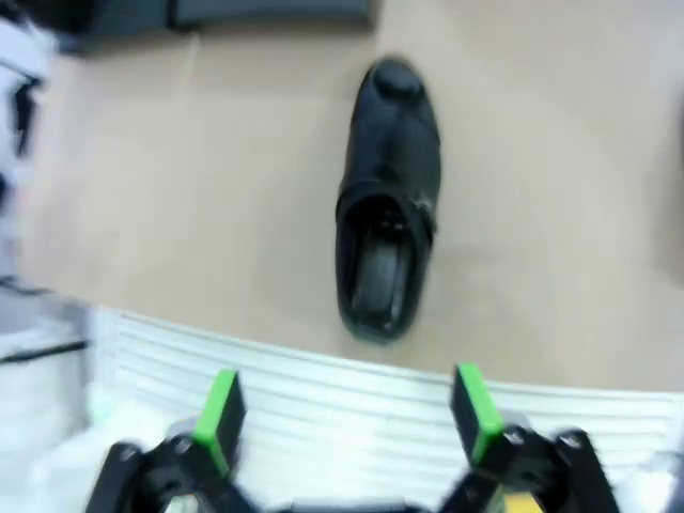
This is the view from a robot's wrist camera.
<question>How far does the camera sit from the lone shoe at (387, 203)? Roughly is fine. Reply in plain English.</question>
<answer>It's roughly 29cm from the lens.</answer>
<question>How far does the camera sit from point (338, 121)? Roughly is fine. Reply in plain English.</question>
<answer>It's roughly 38cm from the lens.</answer>
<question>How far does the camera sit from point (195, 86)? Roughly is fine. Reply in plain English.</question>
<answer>It's roughly 41cm from the lens.</answer>
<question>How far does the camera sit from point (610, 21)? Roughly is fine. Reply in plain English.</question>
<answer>It's roughly 32cm from the lens.</answer>
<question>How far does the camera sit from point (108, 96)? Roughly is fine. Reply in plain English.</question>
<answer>It's roughly 43cm from the lens.</answer>
